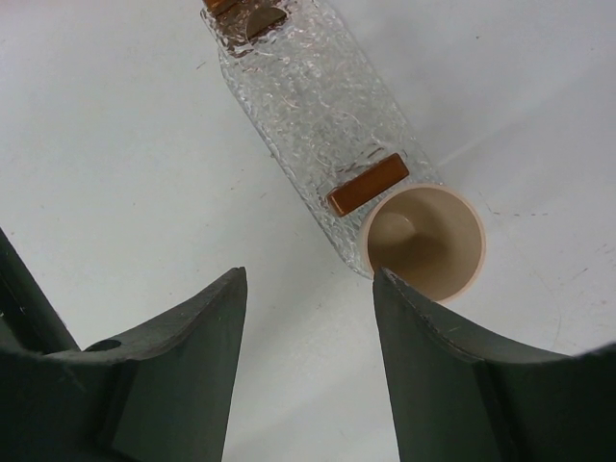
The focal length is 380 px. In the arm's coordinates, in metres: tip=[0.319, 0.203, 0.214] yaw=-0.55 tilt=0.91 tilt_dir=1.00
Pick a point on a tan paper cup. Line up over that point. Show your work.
Tan paper cup: pixel (424, 233)
Where the gripper would land: (305, 257)
Gap right in the picture ≈ 0.102 m
Gap up in the picture ≈ 0.021 m
Picture right, in the arm's axes = (cos(yaw), sin(yaw)) = (cos(-0.55), sin(-0.55)) = (0.853, -0.523)
Picture up, in the arm's axes = (-sin(yaw), cos(yaw)) = (0.523, 0.853)
Move = gap right × picture right + gap up × picture up = 0.102 × (0.853, -0.523) + 0.021 × (0.523, 0.853) = (0.098, -0.035) m
Target = tip + move = (0.319, 0.203) + (0.098, -0.035) = (0.417, 0.168) m
Distance to move = √(0.098² + (-0.035)²) = 0.104 m
Already lined up (within 0.02 m)? 0.104 ≥ 0.02, so no
